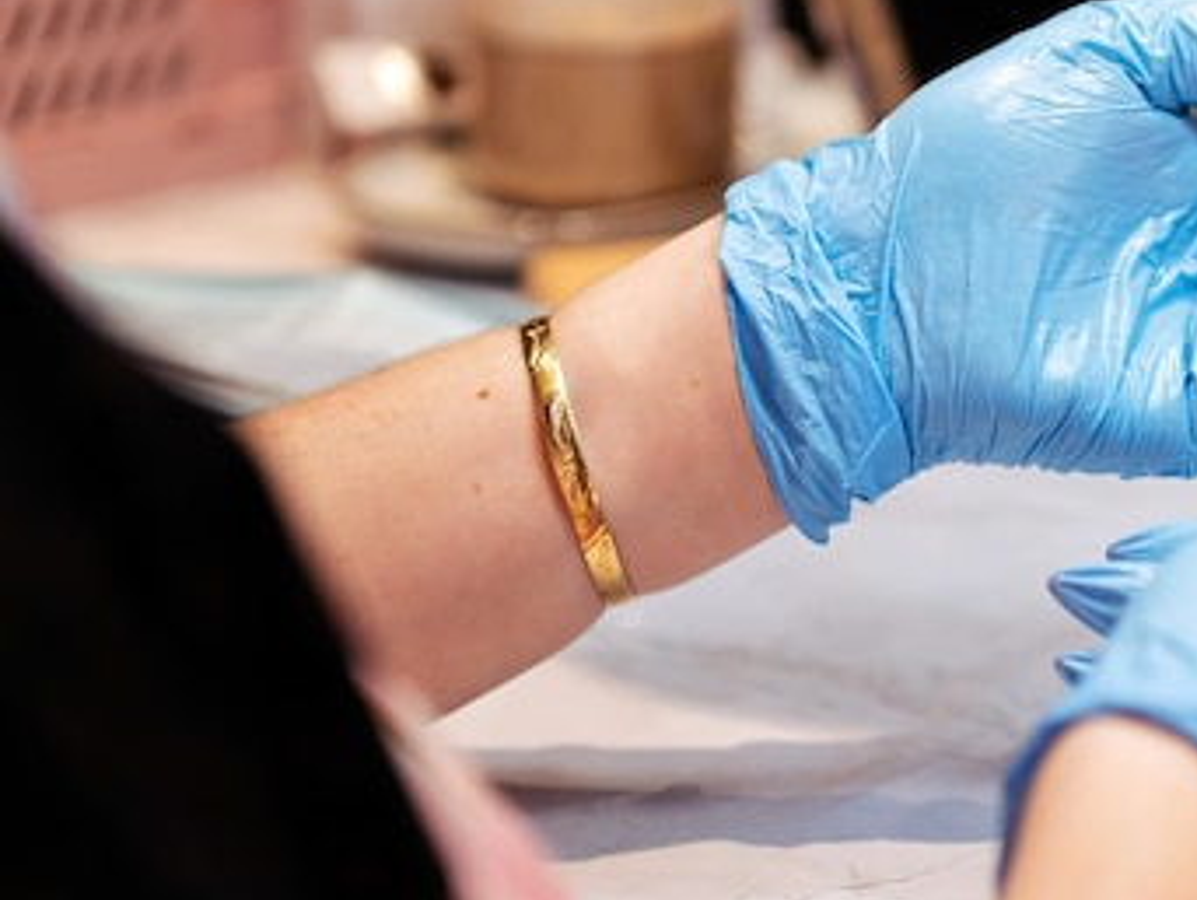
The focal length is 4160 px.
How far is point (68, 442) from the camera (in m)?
0.515
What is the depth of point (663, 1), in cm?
112.9
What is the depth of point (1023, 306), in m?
0.820
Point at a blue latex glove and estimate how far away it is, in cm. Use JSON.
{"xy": [1100, 257], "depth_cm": 82.9}
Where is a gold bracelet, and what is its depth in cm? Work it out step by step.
Location: (572, 464)
Opposite edges: (530, 320), (614, 604)
Size in the image = sqrt((614 - 530)**2 + (604 - 320)**2) = 296 px
True size ~ 5.9 cm
Depth = focal length * true size / size in the image = 4160 * 5.9 / 296 = 82.9 cm
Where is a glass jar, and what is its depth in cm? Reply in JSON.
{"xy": [596, 26], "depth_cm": 112.2}
